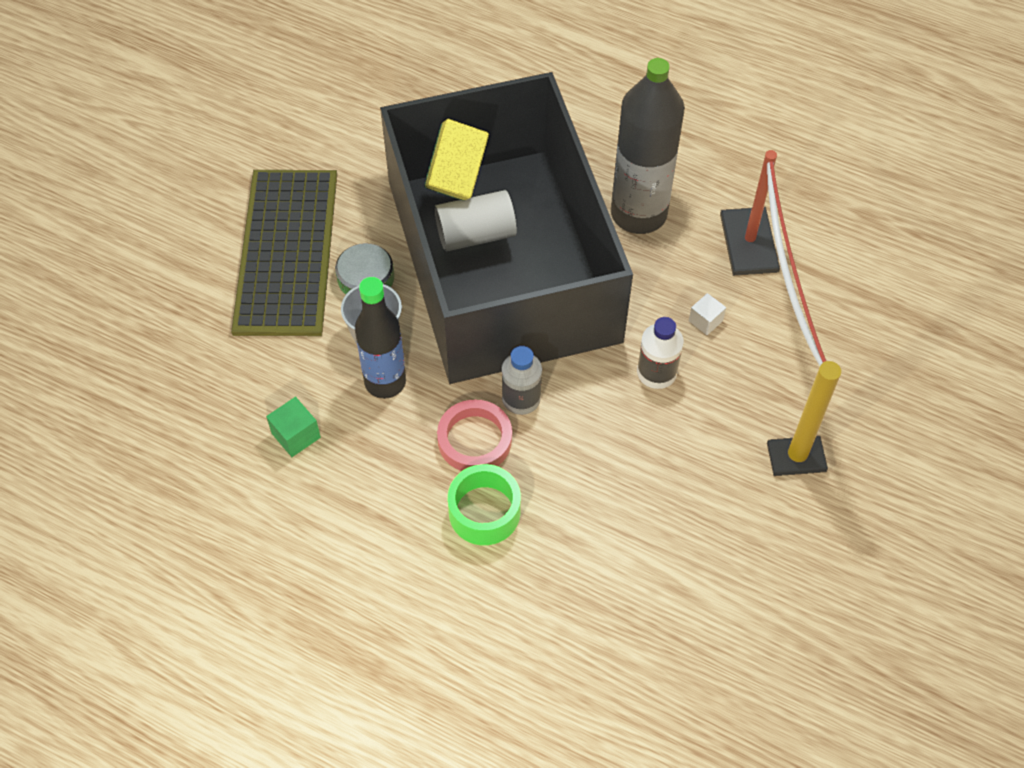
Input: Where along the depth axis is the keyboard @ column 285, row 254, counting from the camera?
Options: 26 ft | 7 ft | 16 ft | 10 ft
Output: 7 ft
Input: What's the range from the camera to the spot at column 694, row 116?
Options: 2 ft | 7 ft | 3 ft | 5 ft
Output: 7 ft
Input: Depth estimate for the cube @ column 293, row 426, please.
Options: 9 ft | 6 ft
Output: 6 ft
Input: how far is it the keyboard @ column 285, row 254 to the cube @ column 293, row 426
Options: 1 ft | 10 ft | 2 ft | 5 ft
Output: 1 ft
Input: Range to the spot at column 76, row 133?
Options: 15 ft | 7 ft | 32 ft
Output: 7 ft
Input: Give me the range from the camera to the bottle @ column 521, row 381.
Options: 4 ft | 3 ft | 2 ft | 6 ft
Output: 6 ft
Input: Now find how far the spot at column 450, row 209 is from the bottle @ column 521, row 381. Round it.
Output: 1 ft
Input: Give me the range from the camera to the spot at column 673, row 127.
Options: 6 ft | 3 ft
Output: 6 ft
